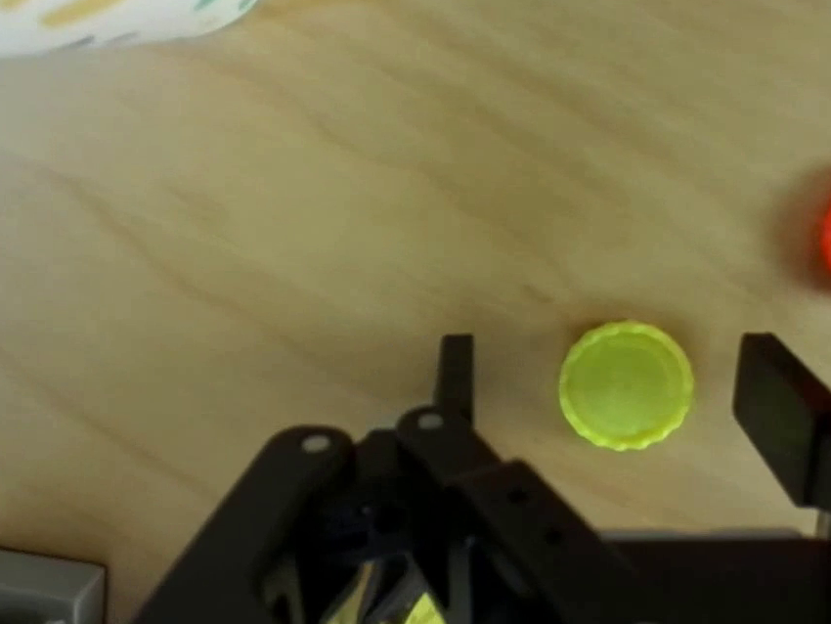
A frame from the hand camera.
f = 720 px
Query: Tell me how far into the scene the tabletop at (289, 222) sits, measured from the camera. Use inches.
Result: 6.7 inches
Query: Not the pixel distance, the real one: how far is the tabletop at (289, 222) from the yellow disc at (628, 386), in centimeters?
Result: 8.9 centimeters
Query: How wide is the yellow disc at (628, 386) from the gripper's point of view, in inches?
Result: 1.3 inches
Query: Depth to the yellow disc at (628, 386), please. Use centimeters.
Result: 17.2 centimeters
